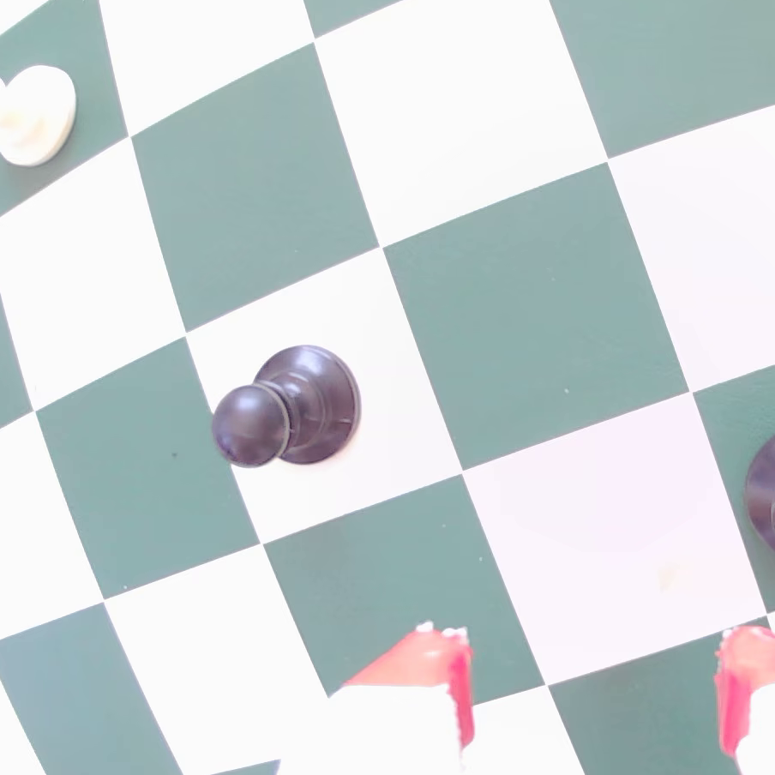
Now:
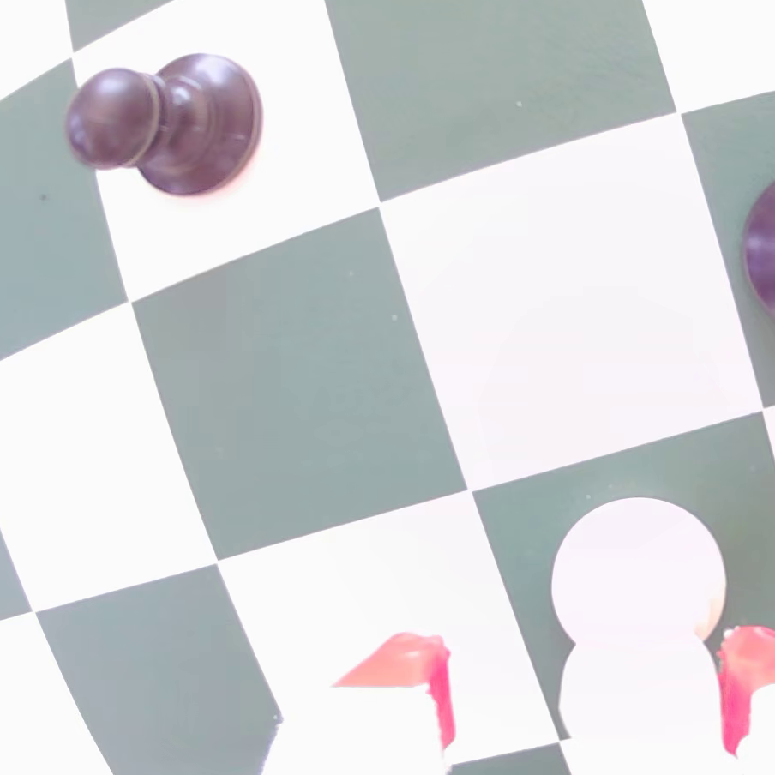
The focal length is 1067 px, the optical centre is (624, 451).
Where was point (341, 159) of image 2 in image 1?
[429, 436]
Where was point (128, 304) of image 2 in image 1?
[260, 546]
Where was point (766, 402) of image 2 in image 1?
[769, 608]
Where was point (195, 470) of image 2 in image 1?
[326, 673]
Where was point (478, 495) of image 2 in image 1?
[553, 688]
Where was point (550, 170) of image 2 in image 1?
[594, 443]
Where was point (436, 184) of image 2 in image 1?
[506, 456]
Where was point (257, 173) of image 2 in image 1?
[361, 446]
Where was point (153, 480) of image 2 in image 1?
[290, 680]
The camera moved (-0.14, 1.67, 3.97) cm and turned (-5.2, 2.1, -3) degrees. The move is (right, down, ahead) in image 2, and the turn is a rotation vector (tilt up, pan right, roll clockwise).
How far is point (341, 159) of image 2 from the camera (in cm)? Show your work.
Same point in image 1: (429, 436)
Lens distortion: too large to triangulate
Depth by eye ≈ 11.9 cm
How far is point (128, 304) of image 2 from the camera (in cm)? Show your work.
Same point in image 1: (260, 546)
Lens distortion: too large to triangulate
Depth by eye ≈ 12.4 cm
